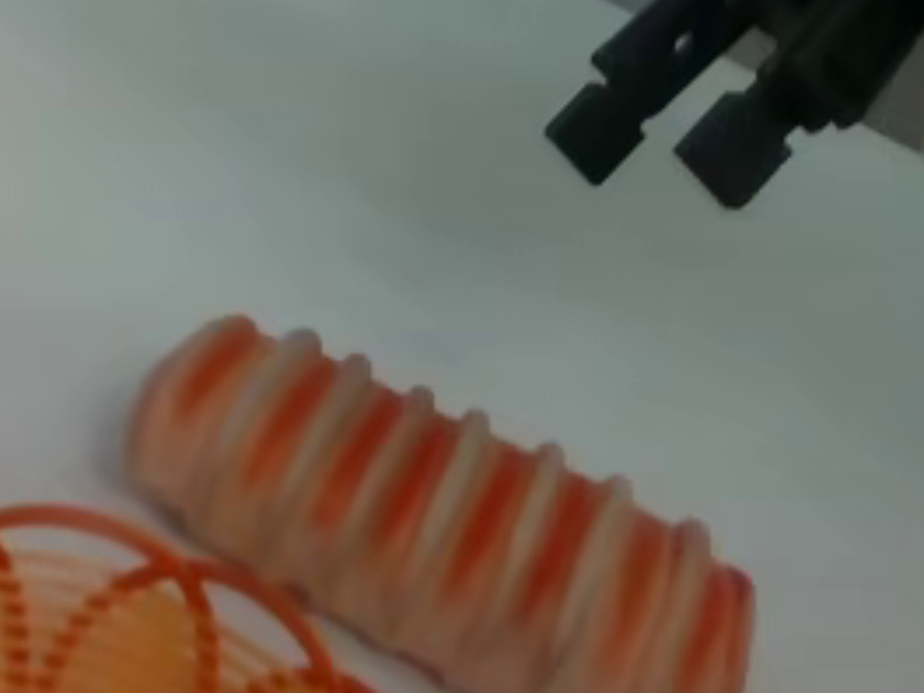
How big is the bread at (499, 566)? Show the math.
Actual size ≈ 14.0 cm
Edge pixels: (145, 389), (743, 688)
Apparent size = √((743 - 145)² + (688 - 389)²) = 669 px
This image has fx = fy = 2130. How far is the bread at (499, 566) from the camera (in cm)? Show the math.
Depth = focal length × actual size / apparent size = 2130 × 14.0 / 669 = 44.6 cm
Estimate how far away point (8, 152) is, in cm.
57.3
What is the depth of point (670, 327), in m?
0.623
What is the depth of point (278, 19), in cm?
71.3
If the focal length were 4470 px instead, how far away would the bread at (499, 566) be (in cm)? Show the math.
Depth = focal length × actual size / apparent size = 4470 × 14.0 / 669 = 93.5 cm
